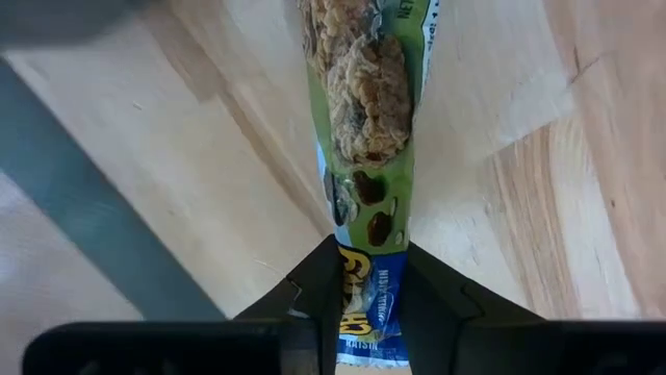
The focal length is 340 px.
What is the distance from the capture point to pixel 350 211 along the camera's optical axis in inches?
3.14

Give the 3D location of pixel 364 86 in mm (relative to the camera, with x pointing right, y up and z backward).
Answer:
(6, 22, -71)

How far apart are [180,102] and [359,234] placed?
0.070 meters

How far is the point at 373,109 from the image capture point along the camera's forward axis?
0.072m

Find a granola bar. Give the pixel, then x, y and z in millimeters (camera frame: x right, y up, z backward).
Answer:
(366,156), at (7, 8, -75)

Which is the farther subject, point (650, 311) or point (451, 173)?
point (650, 311)

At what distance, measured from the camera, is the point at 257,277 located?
12.6cm

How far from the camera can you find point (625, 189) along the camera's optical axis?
0.425ft

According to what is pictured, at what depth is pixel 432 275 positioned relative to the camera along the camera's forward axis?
0.075 metres

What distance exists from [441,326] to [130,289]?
0.113 metres

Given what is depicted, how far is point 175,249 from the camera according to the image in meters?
0.120

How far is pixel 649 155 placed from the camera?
126 millimetres

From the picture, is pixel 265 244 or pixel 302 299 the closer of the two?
pixel 302 299

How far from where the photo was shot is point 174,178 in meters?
0.112

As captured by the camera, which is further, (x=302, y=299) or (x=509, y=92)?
(x=509, y=92)

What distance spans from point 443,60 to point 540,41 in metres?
0.033

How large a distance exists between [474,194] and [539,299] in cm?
6.0

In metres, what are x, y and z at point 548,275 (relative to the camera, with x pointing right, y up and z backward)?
(0.089, -0.035, -0.139)
